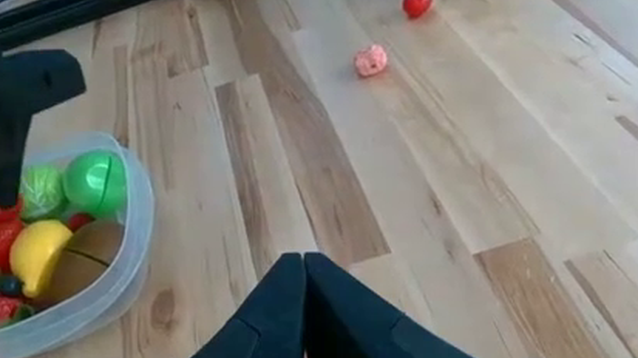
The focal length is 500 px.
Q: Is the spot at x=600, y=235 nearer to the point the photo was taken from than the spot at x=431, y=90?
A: yes
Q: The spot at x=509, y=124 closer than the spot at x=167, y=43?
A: yes
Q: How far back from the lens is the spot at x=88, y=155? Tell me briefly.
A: The depth is 36.0 cm.
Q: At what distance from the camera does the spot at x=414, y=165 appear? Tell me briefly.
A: About 37.5 cm from the camera.
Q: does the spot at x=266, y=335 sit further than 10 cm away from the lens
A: no
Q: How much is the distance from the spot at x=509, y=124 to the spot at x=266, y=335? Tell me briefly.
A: Around 35.9 cm, point to point.
